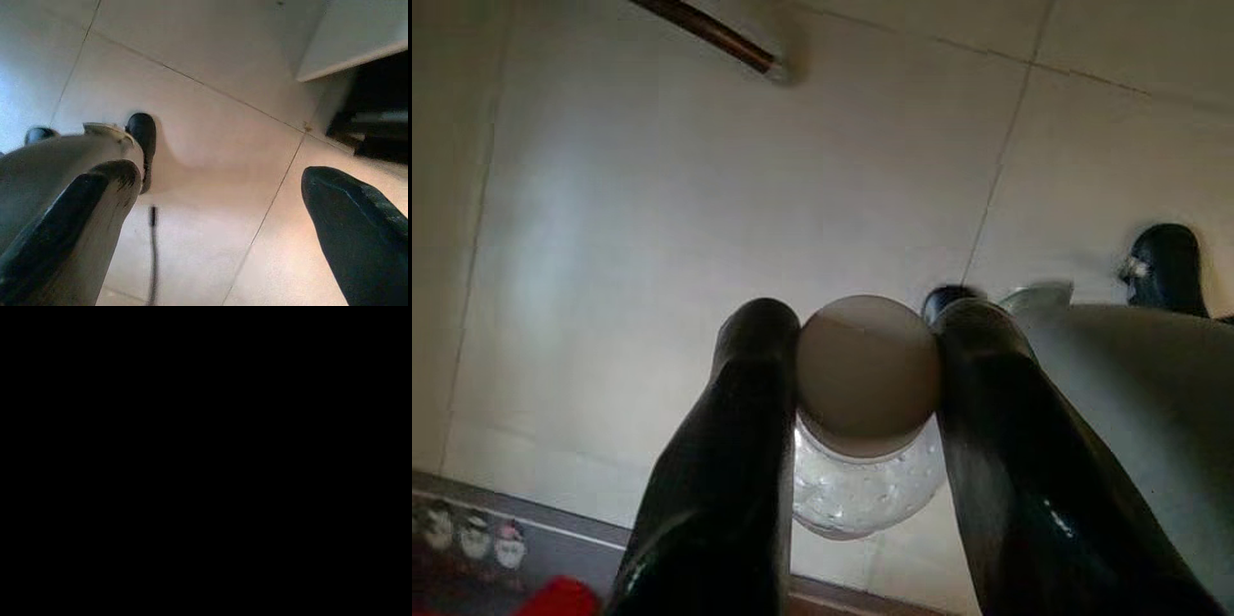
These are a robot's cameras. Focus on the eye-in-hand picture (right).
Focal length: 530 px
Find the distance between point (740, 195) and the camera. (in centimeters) 60.4 cm.
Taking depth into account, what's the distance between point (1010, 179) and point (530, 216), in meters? 0.570 m.
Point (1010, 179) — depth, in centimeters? 56.7 cm.
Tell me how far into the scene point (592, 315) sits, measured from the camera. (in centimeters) 64.6 cm.
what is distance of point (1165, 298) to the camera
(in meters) 0.513 m.
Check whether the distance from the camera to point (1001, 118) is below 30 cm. No.
